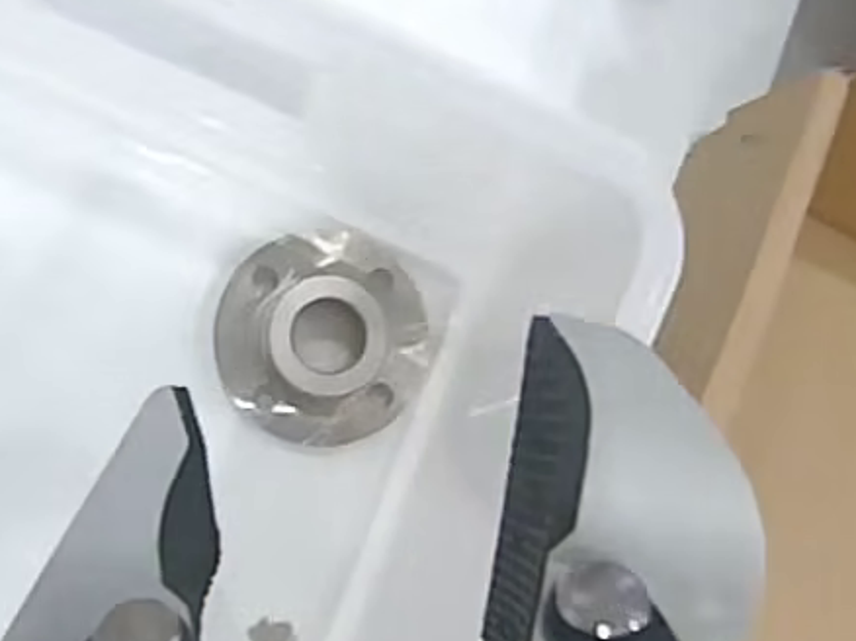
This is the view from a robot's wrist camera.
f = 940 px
Please work out how wide the metal flanged disc is. [cm] No need to be exact. Just the number.
6
